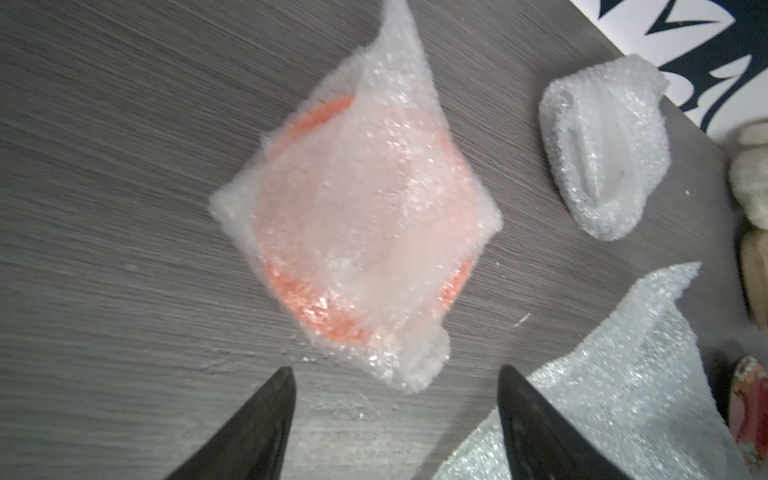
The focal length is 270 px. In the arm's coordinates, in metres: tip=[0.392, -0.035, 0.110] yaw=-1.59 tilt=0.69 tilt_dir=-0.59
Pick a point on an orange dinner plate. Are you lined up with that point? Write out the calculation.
Orange dinner plate: at (332, 320)
Going straight down, the gripper lands at: (344, 343)
Gap right in the image ≈ -0.006 m
Gap up in the image ≈ 0.012 m
Image right, in the arm's axes = (cos(yaw), sin(yaw)) = (cos(-1.59), sin(-1.59)) = (-0.019, -1.000)
Image up, in the arm's axes = (-sin(yaw), cos(yaw)) = (1.000, -0.019)
Move = gap right · image right + gap up · image up = -0.006 · (-0.019, -1.000) + 0.012 · (1.000, -0.019) = (0.012, 0.006) m
Goal = tip + move = (0.392, -0.035) + (0.012, 0.006) = (0.404, -0.029) m
Distance to move = √(0.012² + 0.006²) = 0.013 m
Lined up (within 0.02 m)? 0.013 < 0.02, so yes
